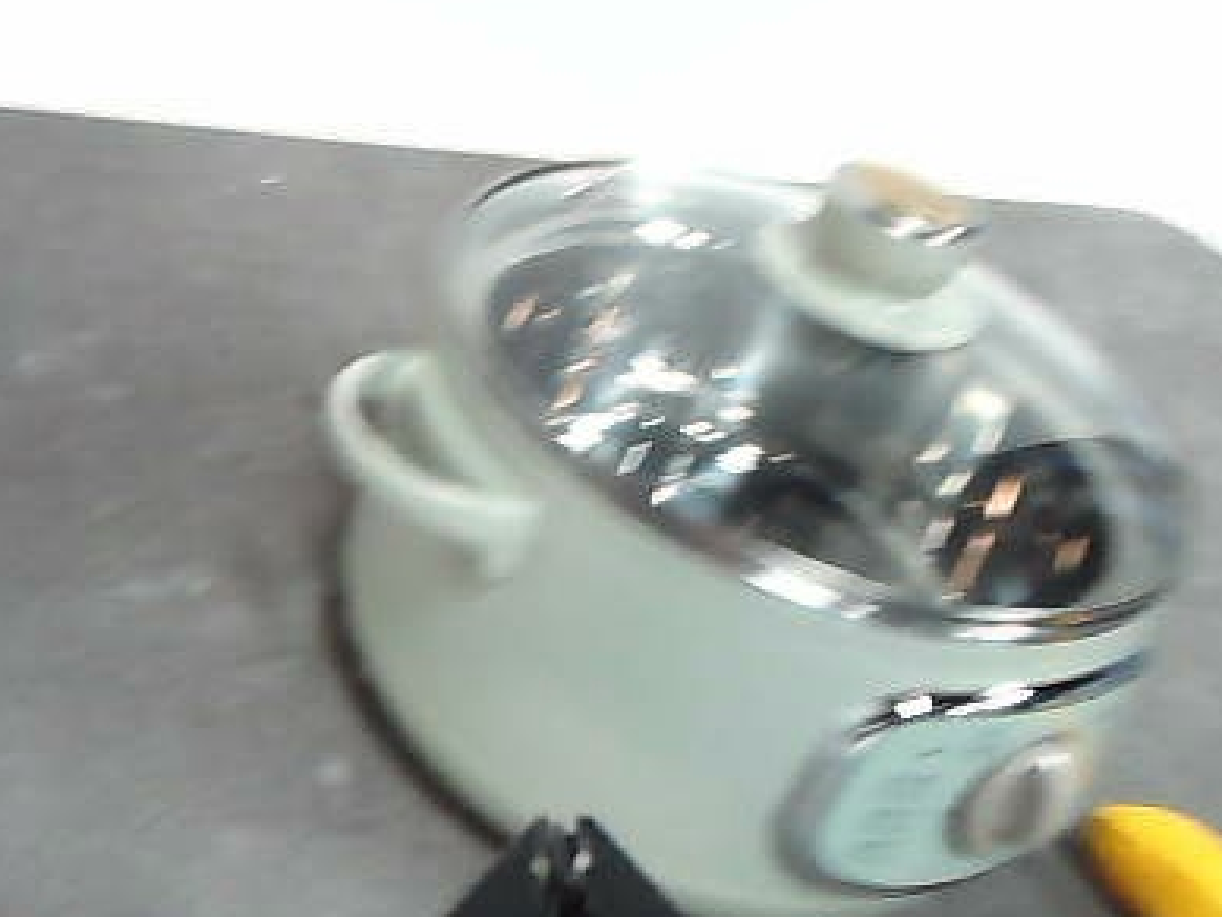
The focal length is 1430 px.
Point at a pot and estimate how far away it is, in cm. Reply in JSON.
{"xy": [653, 609], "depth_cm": 35.0}
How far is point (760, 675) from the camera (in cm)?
34.8
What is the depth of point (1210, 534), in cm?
72.4
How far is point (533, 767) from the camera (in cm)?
39.1
